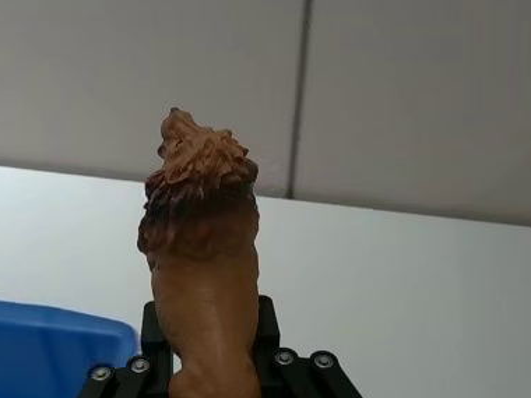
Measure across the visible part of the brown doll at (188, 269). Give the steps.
Real size ≈ 3.0 cm
Edges: (150, 269), (257, 269)
Size in pixels = 257 − 150 = 107 px
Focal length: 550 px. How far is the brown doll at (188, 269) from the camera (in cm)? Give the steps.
Depth = focal length × real size / size in pixels = 550 × 3.0 / 107 = 15.4 cm
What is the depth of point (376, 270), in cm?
41.4
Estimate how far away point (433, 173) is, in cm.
45.1
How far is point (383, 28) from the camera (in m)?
0.39
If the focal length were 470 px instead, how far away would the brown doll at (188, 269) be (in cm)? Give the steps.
Depth = focal length × real size / size in pixels = 470 × 3.0 / 107 = 13.2 cm
